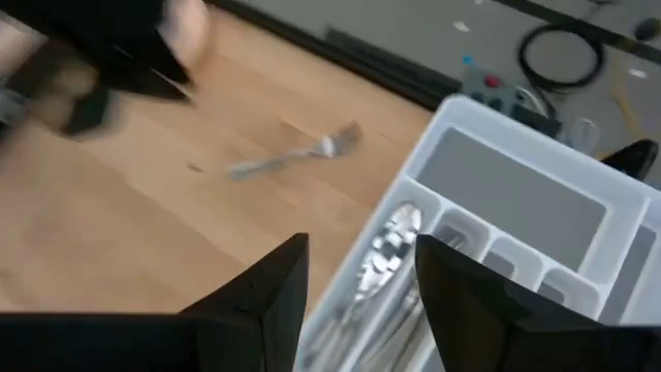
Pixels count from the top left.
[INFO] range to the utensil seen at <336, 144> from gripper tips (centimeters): 35.1
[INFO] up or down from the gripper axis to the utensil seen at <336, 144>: down
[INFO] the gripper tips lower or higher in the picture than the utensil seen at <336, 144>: lower
